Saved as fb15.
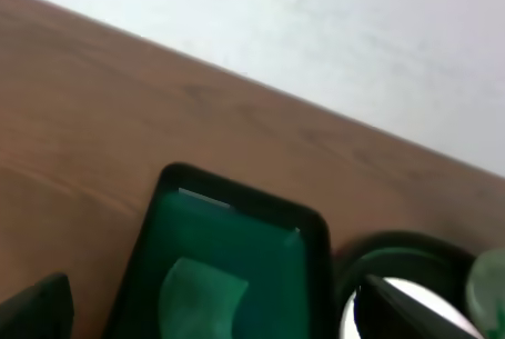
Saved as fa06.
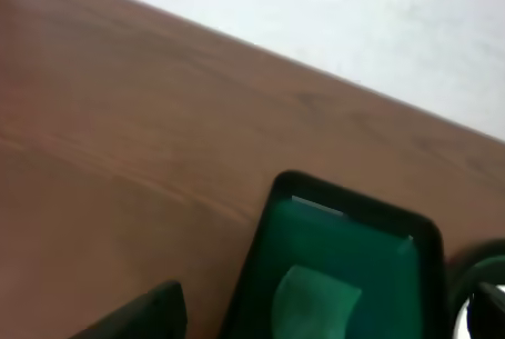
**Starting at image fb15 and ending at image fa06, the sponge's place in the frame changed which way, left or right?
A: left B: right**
B: right

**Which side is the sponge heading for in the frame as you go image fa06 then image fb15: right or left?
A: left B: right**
A: left

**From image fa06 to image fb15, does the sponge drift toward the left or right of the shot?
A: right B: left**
B: left

